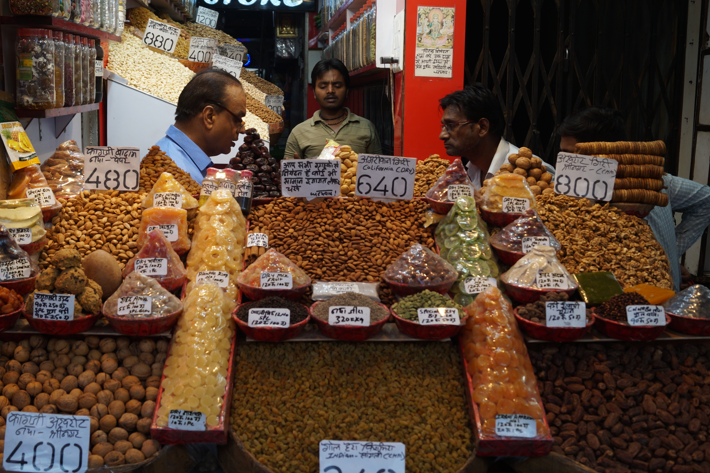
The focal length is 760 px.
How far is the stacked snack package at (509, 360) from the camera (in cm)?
156.2
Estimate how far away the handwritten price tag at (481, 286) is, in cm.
169.0
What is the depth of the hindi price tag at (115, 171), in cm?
192.0
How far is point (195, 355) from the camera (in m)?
1.517
